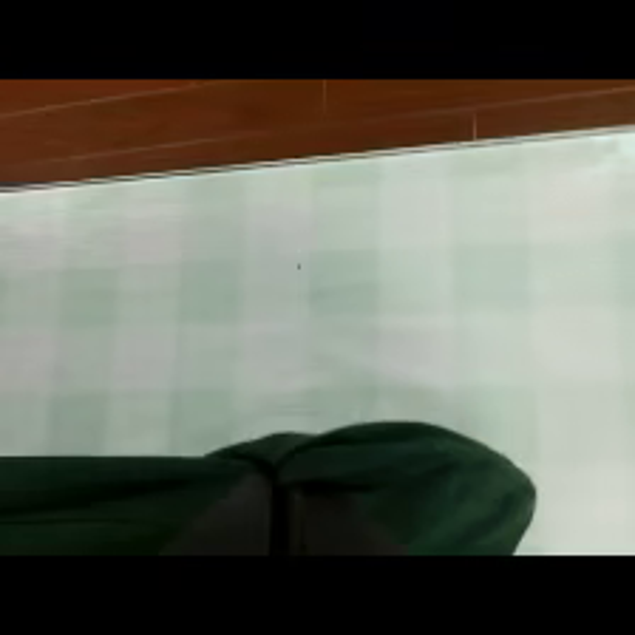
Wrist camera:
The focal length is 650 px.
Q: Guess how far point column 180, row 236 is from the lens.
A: Estimated at 38.7 cm.
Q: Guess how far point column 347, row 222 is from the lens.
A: Estimated at 36.4 cm.
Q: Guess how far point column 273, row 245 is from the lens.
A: Estimated at 37.1 cm.
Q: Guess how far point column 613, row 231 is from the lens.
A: Estimated at 32.2 cm.
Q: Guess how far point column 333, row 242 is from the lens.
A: Estimated at 36.3 cm.
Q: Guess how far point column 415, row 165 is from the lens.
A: Estimated at 36.5 cm.
